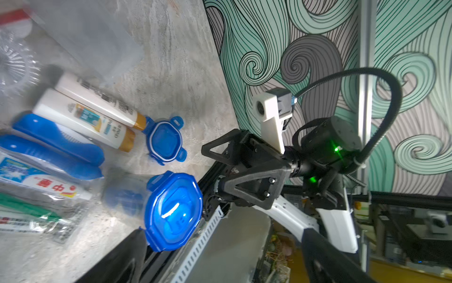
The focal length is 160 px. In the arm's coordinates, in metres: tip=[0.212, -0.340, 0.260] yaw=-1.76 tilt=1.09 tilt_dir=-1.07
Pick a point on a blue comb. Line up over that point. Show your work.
Blue comb: pixel (50, 133)
Spot straight below the gripper: (84, 194)
Offset right in the picture ≈ -0.041 m
Offset up in the picture ≈ 0.080 m
Picture right, in the arm's axes = (cos(yaw), sin(yaw)) = (cos(-1.76), sin(-1.76)) = (-0.188, -0.982)
Picture up, in the arm's axes = (-sin(yaw), cos(yaw)) = (0.982, -0.188)
Move = offset right × picture right + offset up × picture up = -0.041 × (-0.188, -0.982) + 0.080 × (0.982, -0.188) = (0.086, 0.025) m
New position = tip + move = (0.212, -0.340) + (0.086, 0.025) = (0.298, -0.315) m
Distance to move = √(0.086² + 0.025²) = 0.090 m
Already lined up (within 0.02 m)? 0.090 ≥ 0.02, so no
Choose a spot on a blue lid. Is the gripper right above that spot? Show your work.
Blue lid: pixel (163, 137)
Spot straight below the gripper: (84, 194)
Offset right in the picture ≈ 0.128 m
Offset up in the picture ≈ 0.098 m
Picture right, in the arm's axes = (cos(yaw), sin(yaw)) = (cos(-1.76), sin(-1.76)) = (-0.188, -0.982)
Picture up, in the arm's axes = (-sin(yaw), cos(yaw)) = (0.982, -0.188)
Move = offset right × picture right + offset up × picture up = 0.128 × (-0.188, -0.982) + 0.098 × (0.982, -0.188) = (0.072, -0.144) m
New position = tip + move = (0.212, -0.340) + (0.072, -0.144) = (0.284, -0.484) m
Distance to move = √(0.072² + (-0.144)²) = 0.161 m
Lined up (within 0.02 m)? 0.161 ≥ 0.02, so no
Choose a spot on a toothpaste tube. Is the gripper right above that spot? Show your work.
Toothpaste tube: pixel (35, 181)
Spot straight below the gripper: (84, 194)
Offset right in the picture ≈ -0.049 m
Offset up in the picture ≈ 0.022 m
Picture right, in the arm's axes = (cos(yaw), sin(yaw)) = (cos(-1.76), sin(-1.76)) = (-0.188, -0.982)
Picture up, in the arm's axes = (-sin(yaw), cos(yaw)) = (0.982, -0.188)
Move = offset right × picture right + offset up × picture up = -0.049 × (-0.188, -0.982) + 0.022 × (0.982, -0.188) = (0.031, 0.044) m
New position = tip + move = (0.212, -0.340) + (0.031, 0.044) = (0.243, -0.296) m
Distance to move = √(0.031² + 0.044²) = 0.054 m
Lined up (within 0.02 m)? 0.054 ≥ 0.02, so no
